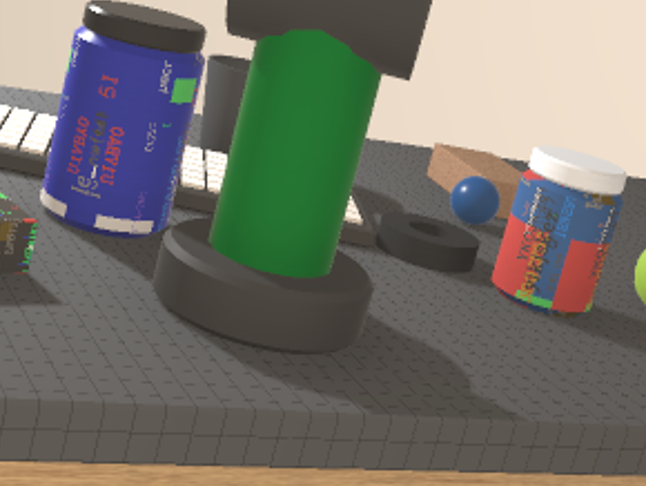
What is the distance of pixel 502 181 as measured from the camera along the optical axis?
1.108 metres

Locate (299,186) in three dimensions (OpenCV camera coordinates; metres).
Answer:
(-0.012, -0.030, 0.685)

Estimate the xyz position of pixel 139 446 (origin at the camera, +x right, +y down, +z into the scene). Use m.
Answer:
(-0.083, 0.091, 0.591)

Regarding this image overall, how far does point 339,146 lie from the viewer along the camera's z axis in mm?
686

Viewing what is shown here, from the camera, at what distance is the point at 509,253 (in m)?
0.885

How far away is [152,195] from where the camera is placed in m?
0.800

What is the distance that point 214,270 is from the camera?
0.681 m

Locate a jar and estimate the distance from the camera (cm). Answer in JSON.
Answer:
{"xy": [123, 119], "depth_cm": 77.4}

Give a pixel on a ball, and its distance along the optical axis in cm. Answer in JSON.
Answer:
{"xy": [475, 201], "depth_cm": 104.5}

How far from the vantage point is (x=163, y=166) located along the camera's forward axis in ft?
2.616

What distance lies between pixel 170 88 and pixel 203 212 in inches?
5.77

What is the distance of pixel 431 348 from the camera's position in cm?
75.7

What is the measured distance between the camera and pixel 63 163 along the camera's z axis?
791 millimetres
